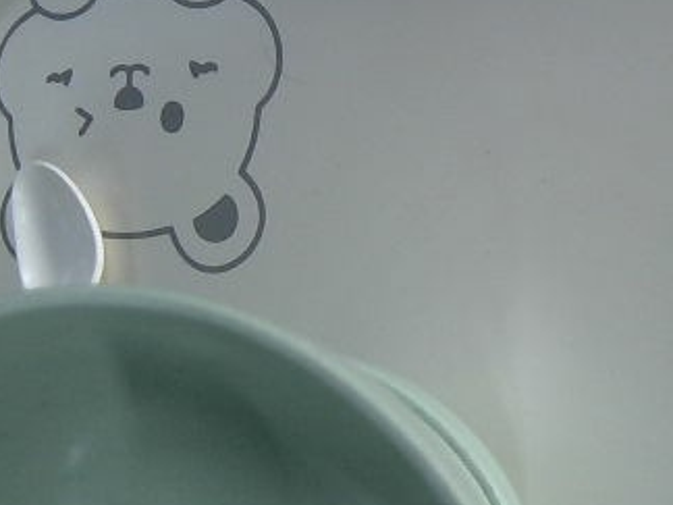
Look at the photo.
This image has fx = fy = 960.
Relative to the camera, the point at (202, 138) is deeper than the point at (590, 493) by 54 millimeters.
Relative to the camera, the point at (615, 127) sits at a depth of 260 millimeters.
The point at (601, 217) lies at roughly 262 millimeters from the camera.
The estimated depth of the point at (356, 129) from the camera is 294 millimeters.
